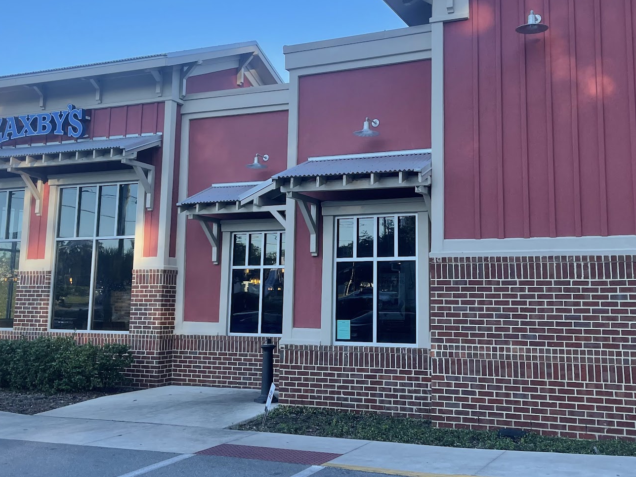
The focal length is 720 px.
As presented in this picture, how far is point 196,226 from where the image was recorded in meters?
14.6

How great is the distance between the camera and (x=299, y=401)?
1147cm

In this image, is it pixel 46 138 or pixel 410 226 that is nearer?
pixel 410 226

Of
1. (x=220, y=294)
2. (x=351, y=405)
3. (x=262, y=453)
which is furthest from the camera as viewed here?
(x=220, y=294)

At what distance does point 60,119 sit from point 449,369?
1050 centimetres

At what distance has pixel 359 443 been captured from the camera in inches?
367

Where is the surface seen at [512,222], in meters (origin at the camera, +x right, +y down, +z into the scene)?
(2.70, -0.22, 9.83)

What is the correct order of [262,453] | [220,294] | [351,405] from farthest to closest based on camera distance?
[220,294], [351,405], [262,453]

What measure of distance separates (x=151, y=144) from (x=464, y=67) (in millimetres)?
6949

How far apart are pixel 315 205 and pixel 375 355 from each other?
8.55 feet

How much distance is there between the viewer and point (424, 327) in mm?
10898

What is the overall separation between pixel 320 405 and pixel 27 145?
9.54m

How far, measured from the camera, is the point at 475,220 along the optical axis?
33.1 feet

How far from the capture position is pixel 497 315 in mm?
9782

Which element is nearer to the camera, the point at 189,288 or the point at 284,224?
the point at 284,224

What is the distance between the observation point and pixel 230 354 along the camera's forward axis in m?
13.9

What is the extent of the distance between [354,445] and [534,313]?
9.63ft

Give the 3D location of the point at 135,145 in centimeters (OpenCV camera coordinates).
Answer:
(-356, -183, 1418)

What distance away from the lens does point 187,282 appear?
47.9 feet

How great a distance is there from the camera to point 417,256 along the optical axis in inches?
437

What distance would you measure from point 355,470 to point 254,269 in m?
6.50

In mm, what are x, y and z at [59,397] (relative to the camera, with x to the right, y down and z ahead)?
(-4615, 2836, 13299)

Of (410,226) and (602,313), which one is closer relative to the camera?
(602,313)
